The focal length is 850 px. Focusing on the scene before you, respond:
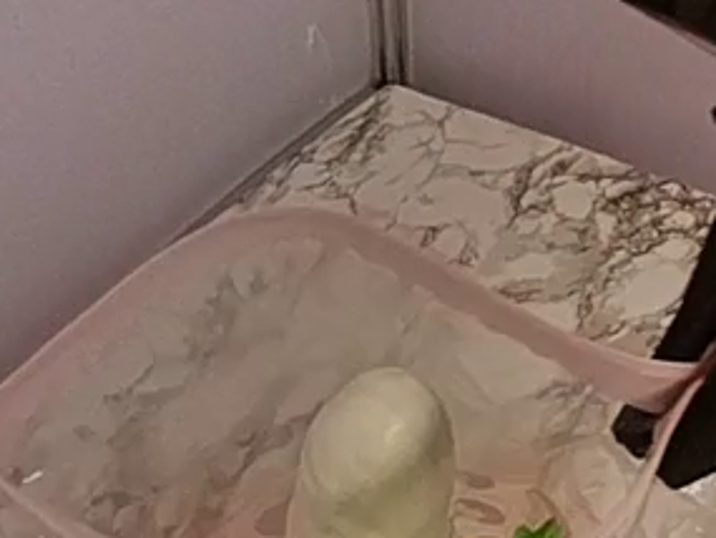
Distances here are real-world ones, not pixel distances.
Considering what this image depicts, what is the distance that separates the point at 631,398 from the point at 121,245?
59.4 cm

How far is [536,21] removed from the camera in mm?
786

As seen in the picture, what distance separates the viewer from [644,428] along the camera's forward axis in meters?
0.188

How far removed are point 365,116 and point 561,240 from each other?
0.264m

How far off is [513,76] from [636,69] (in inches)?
5.49

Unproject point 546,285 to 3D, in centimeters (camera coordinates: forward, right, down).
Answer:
(65.8, 14.8, 1.3)

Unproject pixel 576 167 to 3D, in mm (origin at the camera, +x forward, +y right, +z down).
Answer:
(771, 203, -96)

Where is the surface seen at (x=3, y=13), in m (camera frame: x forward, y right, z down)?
(0.544, -0.250, -0.177)

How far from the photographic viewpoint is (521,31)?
2.641 feet

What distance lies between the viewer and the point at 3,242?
61.2cm

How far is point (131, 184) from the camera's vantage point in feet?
2.300

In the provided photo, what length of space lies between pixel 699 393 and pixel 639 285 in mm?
494

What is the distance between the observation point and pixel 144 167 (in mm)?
706

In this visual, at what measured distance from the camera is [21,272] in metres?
0.636

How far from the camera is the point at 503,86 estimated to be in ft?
2.818

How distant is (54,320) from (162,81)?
215 millimetres

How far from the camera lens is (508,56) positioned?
2.729 feet
